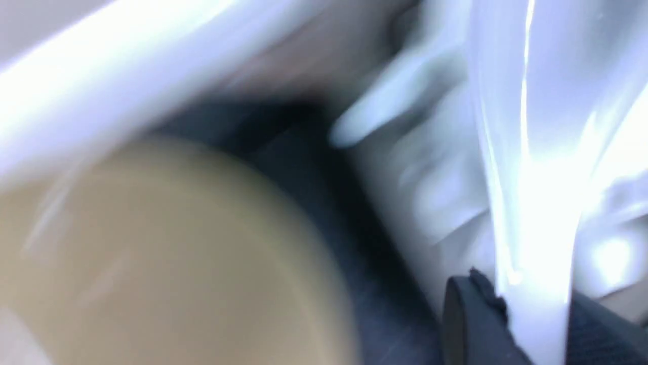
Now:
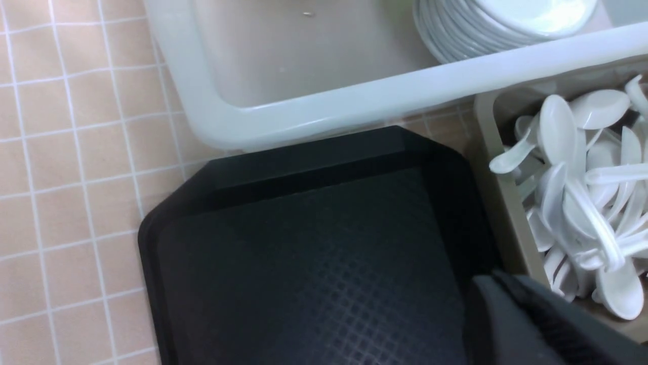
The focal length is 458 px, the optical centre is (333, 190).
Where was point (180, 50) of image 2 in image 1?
out of view
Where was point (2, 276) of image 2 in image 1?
out of view
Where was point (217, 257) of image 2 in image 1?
out of view
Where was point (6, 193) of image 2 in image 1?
out of view
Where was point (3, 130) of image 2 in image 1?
out of view
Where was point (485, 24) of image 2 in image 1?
out of view
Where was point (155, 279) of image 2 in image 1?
out of view
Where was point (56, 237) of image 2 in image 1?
out of view
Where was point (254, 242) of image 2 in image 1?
out of view
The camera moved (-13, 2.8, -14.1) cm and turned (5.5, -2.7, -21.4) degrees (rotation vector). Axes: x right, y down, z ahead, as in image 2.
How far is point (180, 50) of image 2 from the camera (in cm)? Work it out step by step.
Same point in image 1: out of view, so can't triangulate
Depth by eye ≈ 26.9 cm
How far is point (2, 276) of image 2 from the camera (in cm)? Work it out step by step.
Same point in image 1: out of view, so can't triangulate
Depth by eye ≈ 36.2 cm
